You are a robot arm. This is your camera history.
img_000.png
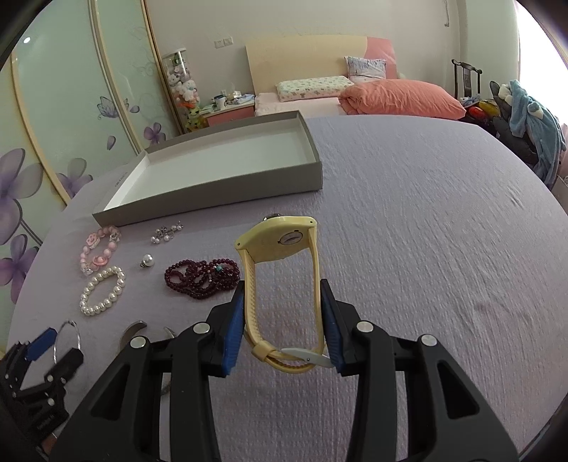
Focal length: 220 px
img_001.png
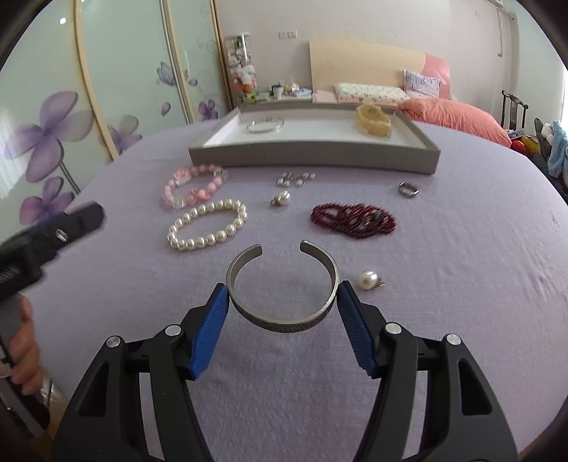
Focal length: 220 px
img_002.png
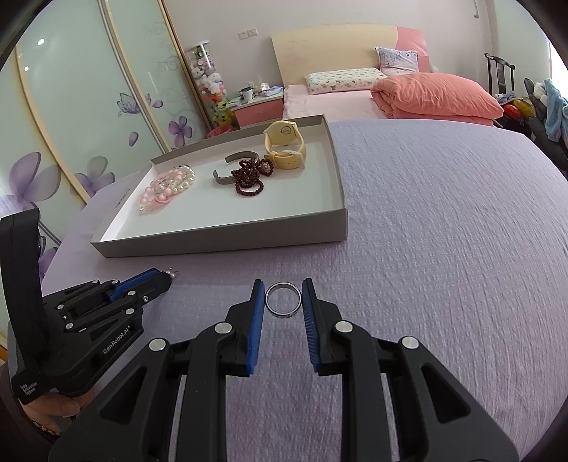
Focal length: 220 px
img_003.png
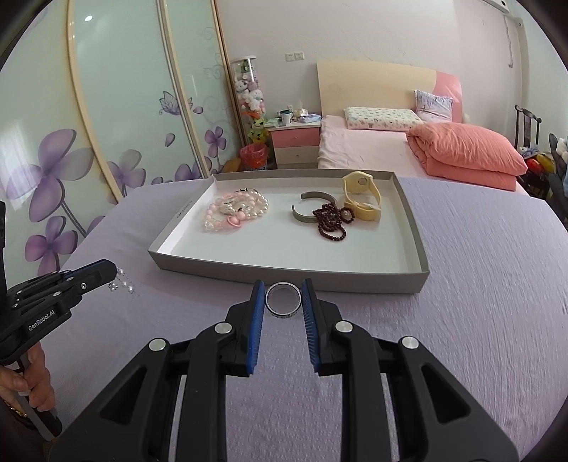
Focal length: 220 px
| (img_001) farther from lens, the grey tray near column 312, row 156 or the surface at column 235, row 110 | The surface at column 235, row 110 |
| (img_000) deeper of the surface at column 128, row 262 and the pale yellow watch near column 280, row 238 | The surface at column 128, row 262 |
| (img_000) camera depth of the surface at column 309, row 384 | 110 millimetres |
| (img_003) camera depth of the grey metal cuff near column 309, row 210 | 316 millimetres |
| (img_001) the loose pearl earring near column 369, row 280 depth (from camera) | 134 millimetres |
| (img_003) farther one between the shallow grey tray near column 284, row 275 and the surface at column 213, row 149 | The surface at column 213, row 149 |
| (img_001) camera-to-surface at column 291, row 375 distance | 105 millimetres |
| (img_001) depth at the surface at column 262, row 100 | 1772 millimetres |
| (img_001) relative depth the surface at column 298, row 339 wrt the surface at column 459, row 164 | -127 millimetres |
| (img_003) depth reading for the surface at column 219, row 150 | 1811 millimetres |
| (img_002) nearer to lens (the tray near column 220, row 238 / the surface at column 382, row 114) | The tray near column 220, row 238 |
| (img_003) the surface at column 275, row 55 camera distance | 1613 millimetres |
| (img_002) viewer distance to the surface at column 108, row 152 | 909 millimetres |
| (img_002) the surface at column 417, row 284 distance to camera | 132 millimetres |
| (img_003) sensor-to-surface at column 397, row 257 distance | 226 millimetres |
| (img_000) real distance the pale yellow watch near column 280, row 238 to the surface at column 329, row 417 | 113 millimetres |
